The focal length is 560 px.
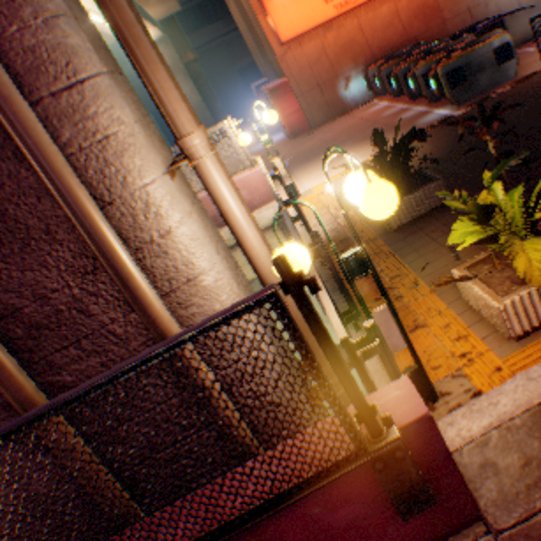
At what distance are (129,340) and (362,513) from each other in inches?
87.6

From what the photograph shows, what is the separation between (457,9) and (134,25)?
19.3 meters

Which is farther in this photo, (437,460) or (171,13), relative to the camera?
(171,13)

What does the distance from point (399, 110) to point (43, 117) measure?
1431cm

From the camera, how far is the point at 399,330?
4395 mm

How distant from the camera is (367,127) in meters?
16.6

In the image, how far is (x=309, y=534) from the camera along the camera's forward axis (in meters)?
3.51

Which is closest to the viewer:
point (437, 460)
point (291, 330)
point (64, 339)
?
point (291, 330)

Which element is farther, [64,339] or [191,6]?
[191,6]

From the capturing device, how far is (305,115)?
20923 mm

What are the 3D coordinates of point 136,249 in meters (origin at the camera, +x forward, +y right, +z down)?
(4.41, -0.95, -0.16)

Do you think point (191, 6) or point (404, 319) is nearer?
point (404, 319)

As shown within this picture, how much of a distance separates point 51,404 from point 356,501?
184 centimetres

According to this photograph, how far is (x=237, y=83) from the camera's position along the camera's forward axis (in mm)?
44109

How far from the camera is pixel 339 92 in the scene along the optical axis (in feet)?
68.0

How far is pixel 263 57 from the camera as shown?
83.1ft

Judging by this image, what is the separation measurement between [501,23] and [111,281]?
16.1m

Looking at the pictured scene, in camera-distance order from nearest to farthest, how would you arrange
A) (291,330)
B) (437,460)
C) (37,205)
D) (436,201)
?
(291,330) < (437,460) < (37,205) < (436,201)

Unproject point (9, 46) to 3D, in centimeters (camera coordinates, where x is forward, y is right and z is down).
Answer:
(394, -163, -144)

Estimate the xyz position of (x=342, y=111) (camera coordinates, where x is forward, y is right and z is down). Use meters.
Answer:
(20.96, 2.84, -5.98)

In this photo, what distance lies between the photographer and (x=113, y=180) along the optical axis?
426 centimetres

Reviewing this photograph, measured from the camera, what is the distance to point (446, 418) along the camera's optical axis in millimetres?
4304

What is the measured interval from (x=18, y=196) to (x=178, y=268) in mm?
1174
